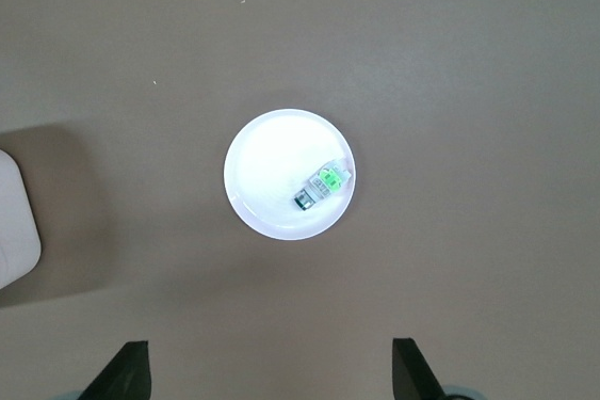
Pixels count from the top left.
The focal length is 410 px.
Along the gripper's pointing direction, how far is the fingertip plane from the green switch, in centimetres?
Roughly 41.1 cm ahead of the tips.

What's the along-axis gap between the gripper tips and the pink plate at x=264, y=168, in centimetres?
The pink plate: 43.3 cm.

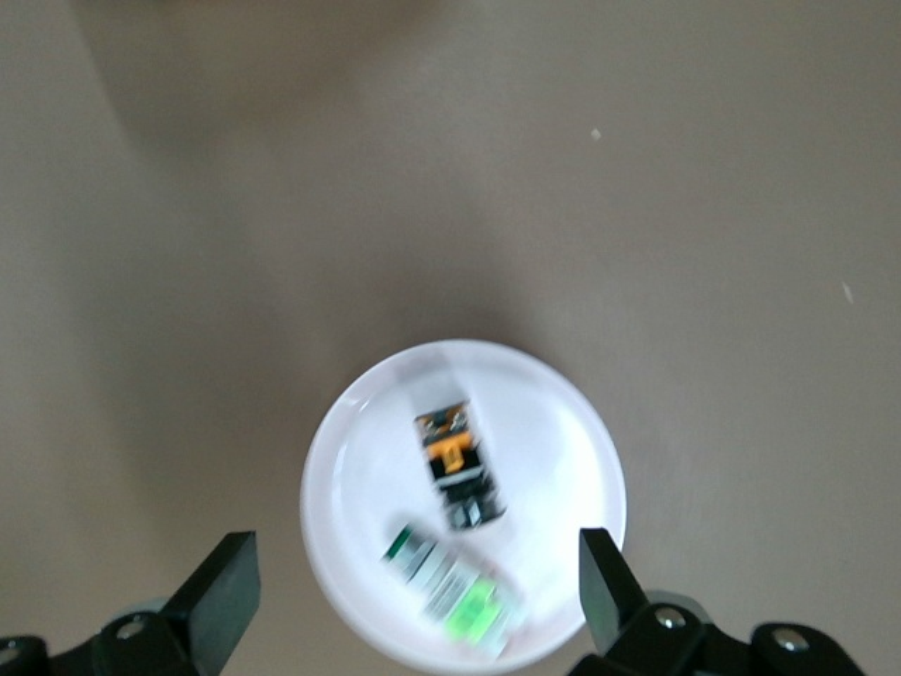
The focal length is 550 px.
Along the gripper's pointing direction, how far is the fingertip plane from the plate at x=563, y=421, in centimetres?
Roughly 14.5 cm ahead of the tips.

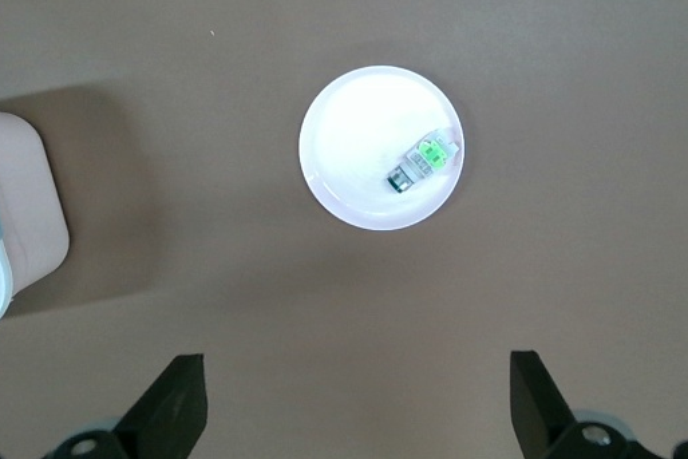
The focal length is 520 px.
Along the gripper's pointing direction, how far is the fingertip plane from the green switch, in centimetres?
Roughly 41.1 cm ahead of the tips.

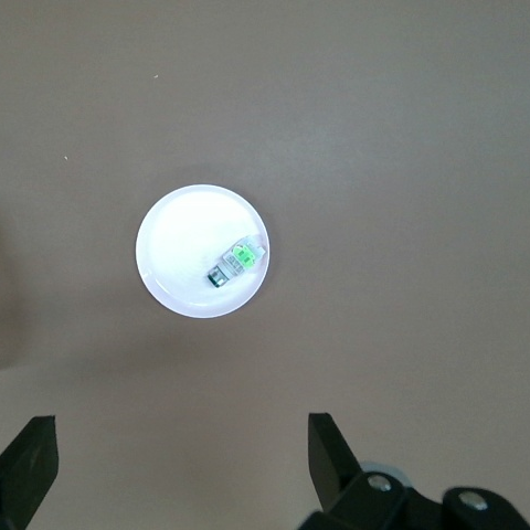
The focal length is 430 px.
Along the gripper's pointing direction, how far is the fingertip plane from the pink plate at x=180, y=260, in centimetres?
Roughly 44.3 cm ahead of the tips.

